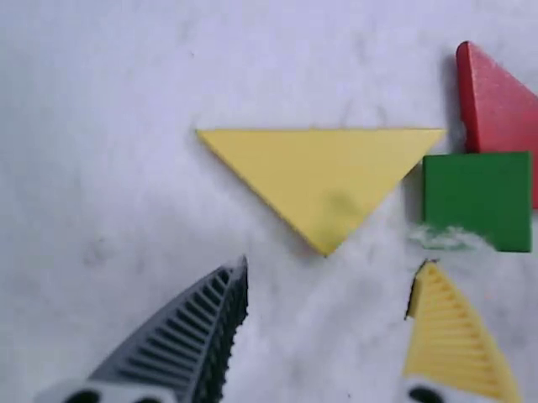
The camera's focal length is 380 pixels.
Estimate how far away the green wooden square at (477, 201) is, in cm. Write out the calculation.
Actual size: about 2.6 cm
Endpoints: (477, 154), (477, 233)
Apparent size = 233 - 154 = 79 px
Distance from the camera = focal length * actual size / apparent size = 380 * 2.6 / 79 = 12.5 cm
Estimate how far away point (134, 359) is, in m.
0.086
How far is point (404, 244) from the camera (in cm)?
13.9
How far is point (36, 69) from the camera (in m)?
0.134
